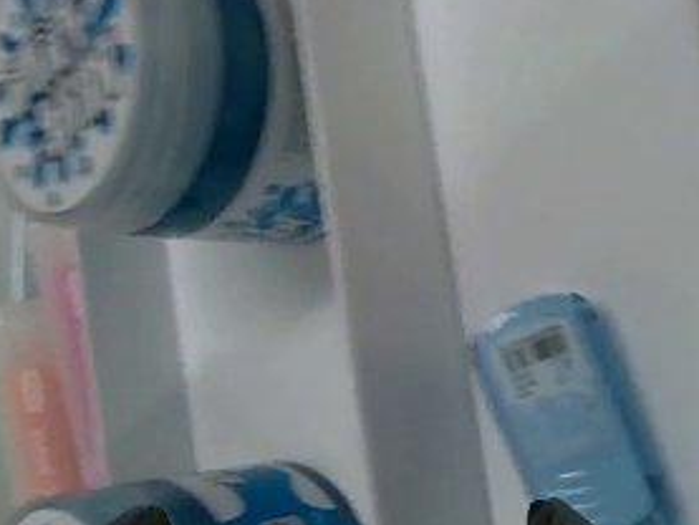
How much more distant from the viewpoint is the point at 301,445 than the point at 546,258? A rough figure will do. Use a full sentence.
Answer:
Along the depth axis, the point at 301,445 lies beyond the point at 546,258 by 5 centimeters.
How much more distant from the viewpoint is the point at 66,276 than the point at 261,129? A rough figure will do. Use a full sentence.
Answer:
Along the depth axis, the point at 66,276 lies beyond the point at 261,129 by 7 centimeters.
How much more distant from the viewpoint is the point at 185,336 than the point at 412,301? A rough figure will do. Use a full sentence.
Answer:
Along the depth axis, the point at 185,336 lies beyond the point at 412,301 by 8 centimeters.
